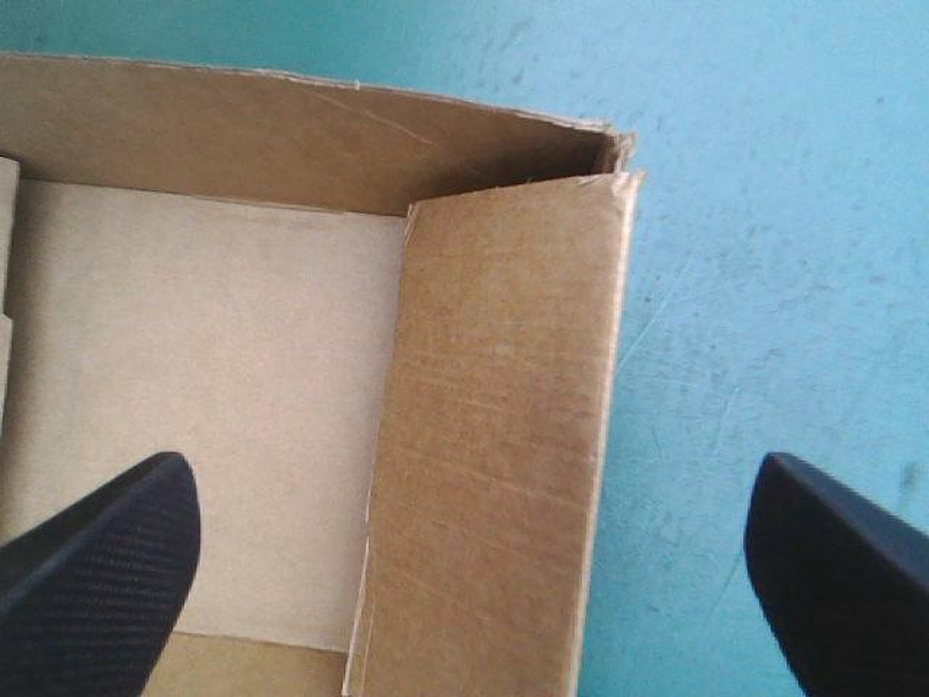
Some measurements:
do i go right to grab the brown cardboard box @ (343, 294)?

nope

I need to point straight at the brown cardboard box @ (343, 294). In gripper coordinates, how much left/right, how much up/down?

left: 0.050 meters; down: 0.022 meters

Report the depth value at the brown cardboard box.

0.290 meters

